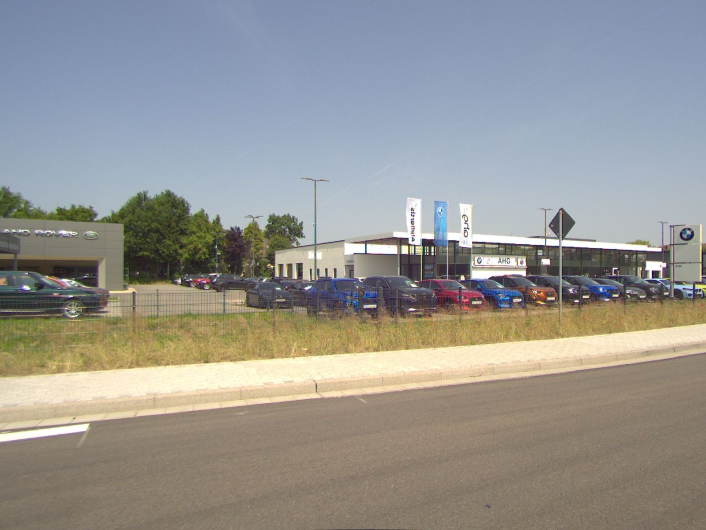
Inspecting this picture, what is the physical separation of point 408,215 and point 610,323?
80.4ft

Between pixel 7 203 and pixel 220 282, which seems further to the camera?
pixel 7 203

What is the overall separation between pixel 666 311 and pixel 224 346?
13.1 meters

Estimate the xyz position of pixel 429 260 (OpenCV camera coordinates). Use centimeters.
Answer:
(1081, -55, 6102)

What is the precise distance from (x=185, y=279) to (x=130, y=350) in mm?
56645

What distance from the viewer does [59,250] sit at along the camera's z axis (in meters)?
42.2

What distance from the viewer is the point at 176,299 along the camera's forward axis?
30844mm

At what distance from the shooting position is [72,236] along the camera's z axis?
42.7m

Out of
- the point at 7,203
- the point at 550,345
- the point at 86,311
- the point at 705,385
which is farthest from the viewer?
the point at 7,203

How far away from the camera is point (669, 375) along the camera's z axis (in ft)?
22.0

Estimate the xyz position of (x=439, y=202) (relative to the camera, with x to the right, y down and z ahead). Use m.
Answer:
(7.35, -5.10, 36.46)

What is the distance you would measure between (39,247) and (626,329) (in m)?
47.3

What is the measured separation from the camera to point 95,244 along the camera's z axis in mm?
43509

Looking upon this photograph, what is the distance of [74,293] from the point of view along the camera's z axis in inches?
626

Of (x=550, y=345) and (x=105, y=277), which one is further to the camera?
(x=105, y=277)

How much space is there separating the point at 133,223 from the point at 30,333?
71074 millimetres

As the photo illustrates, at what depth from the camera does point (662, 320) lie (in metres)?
12.4

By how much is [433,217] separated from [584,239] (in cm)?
4101

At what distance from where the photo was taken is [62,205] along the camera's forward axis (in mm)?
75992

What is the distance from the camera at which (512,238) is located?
5564 cm

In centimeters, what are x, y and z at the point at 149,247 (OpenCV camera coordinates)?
(-3683, -296, 8063)

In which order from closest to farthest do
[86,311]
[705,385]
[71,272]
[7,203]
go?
[705,385], [86,311], [71,272], [7,203]

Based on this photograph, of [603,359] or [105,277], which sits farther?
[105,277]
